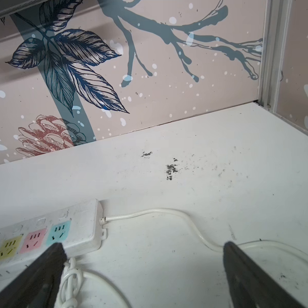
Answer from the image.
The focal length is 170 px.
Relative to the gripper, the strip near (84,234) is on the left.
